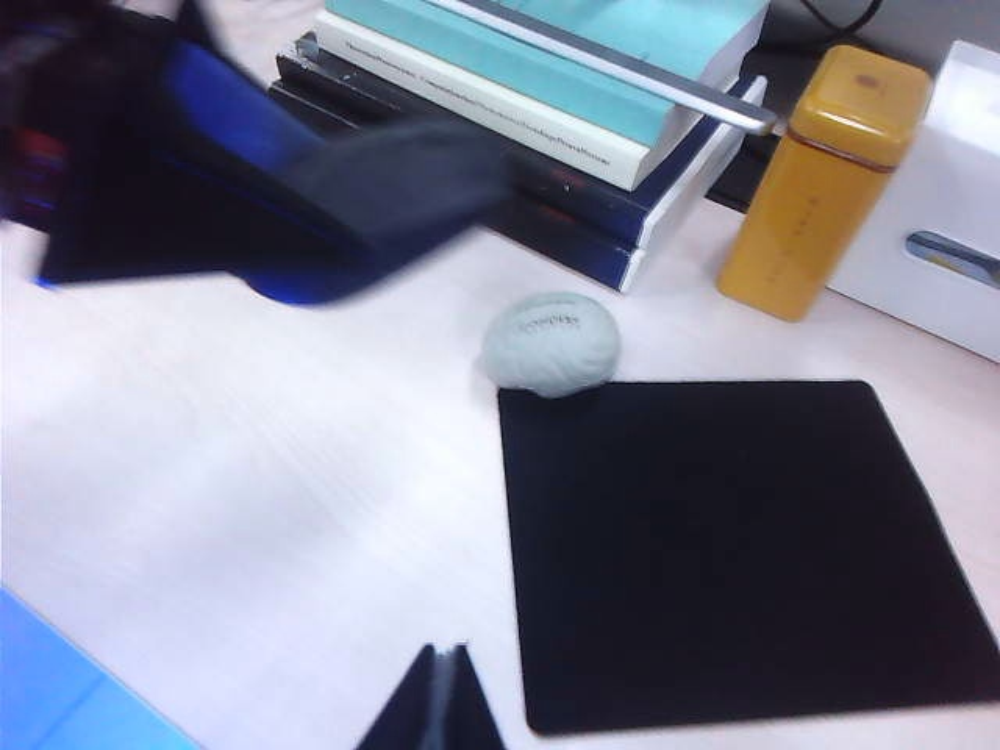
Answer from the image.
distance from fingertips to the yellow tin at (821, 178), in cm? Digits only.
36.2
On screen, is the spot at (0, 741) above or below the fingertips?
below
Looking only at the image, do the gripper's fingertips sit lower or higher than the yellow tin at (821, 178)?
lower
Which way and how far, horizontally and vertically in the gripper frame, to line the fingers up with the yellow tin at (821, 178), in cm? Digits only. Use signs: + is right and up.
[16.8, -2.9]
